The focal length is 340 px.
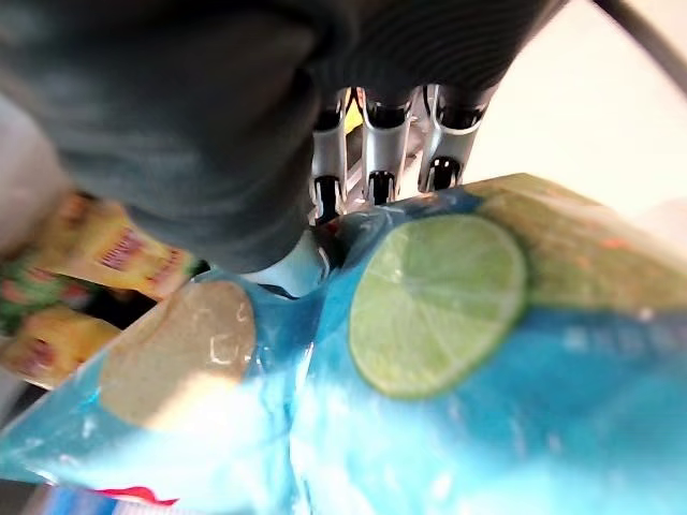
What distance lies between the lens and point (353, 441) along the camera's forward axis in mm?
81

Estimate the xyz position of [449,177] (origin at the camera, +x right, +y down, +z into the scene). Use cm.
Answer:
(5.0, -4.0, 14.0)

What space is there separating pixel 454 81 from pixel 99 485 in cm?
15.0

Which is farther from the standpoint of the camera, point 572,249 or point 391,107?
point 391,107

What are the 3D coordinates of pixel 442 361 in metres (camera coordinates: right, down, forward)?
(0.025, 0.019, 0.073)

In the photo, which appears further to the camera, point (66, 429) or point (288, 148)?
point (66, 429)

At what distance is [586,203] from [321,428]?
0.086 meters

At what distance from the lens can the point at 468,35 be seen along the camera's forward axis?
0.200 feet

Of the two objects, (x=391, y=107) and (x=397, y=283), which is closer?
(x=397, y=283)

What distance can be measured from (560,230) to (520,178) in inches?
0.95

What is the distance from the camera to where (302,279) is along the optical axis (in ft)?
0.306

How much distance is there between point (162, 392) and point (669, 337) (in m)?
0.122

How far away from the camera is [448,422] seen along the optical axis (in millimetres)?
69

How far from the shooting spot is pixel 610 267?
6.8 centimetres

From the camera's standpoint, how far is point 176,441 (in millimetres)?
102

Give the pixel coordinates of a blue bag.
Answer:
(429, 355)

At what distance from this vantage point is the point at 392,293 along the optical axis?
83 millimetres

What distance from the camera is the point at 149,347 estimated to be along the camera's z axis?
0.109m
